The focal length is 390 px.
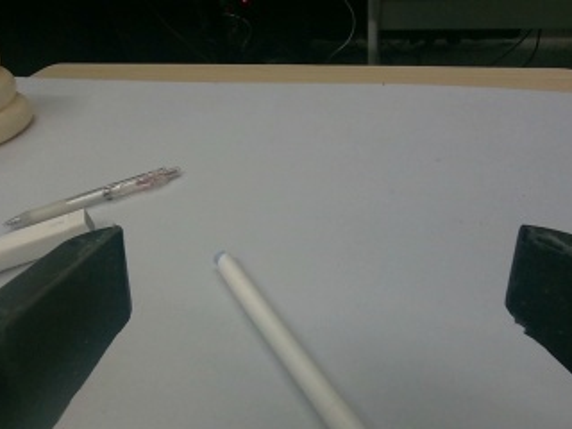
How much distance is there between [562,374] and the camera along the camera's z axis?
179 mm

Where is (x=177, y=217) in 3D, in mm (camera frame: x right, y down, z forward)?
(-83, 2, 298)

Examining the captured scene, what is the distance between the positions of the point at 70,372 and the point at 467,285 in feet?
0.680

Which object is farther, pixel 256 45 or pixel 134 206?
pixel 256 45

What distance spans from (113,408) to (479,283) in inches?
8.20

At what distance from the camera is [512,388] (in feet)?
0.585

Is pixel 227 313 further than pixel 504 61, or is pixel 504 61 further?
pixel 504 61

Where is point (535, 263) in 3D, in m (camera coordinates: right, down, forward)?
(0.050, 0.010, 0.078)

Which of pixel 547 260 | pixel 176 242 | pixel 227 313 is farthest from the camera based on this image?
pixel 176 242

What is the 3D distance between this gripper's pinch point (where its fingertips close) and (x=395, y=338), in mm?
119

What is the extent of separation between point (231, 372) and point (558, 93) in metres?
0.359

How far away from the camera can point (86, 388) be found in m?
0.207

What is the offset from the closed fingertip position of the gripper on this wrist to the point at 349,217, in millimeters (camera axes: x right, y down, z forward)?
(37, -4, 159)

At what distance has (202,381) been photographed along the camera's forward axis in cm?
20.1

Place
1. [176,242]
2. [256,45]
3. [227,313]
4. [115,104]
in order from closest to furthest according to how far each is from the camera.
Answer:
[227,313] → [176,242] → [115,104] → [256,45]

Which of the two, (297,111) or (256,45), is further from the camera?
(256,45)

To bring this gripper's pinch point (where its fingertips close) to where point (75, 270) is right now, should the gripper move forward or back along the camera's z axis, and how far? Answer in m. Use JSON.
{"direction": "back", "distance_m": 0.043}

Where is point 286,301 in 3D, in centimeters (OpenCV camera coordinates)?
(0.0, 5.1, 22.9)

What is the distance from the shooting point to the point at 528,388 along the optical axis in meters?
0.177

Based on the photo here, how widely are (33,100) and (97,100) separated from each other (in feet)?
0.348

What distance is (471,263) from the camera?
0.230 metres

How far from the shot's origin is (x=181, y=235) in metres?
0.284

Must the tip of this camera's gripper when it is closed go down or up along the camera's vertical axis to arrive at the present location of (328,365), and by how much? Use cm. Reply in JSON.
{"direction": "down", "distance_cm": 7.1}

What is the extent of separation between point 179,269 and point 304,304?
9.0cm

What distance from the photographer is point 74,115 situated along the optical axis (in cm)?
46.0

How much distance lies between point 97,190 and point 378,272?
0.239m

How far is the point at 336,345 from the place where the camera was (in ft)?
0.672
